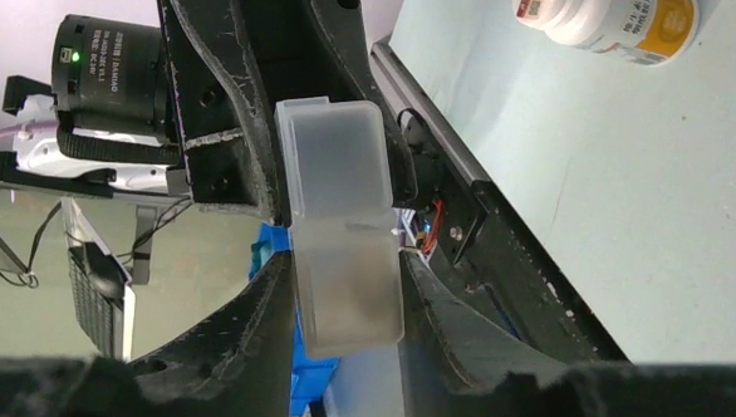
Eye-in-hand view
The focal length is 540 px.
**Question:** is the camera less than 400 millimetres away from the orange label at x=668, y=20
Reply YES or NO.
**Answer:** YES

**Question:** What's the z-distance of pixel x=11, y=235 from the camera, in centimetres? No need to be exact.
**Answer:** Estimated at 83 centimetres.

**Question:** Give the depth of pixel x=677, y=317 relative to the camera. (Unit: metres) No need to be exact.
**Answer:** It's about 0.33 metres away.

